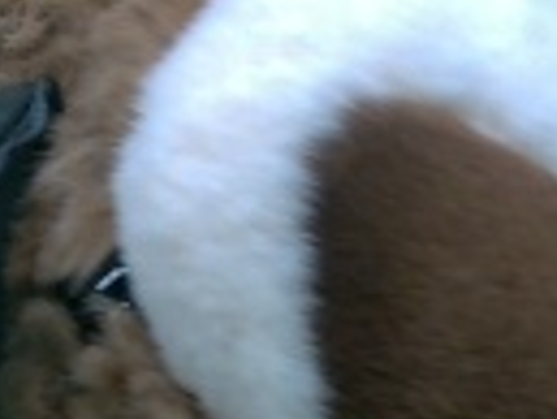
Question: Straight-line distance, the spot at [278, 66] to the spot at [498, 313] in millimetres? Leave out the unit.
Answer: 27

Question: Measure how far the spot at [451, 330] and the spot at [49, 105] are from each other. Answer in millimetres. Leave out the unit.
Answer: 46

Question: Estimate the distance that separates the spot at [317, 261] and the spot at [490, 209]. Answer in millimetres. Leave out the unit.
Answer: 14

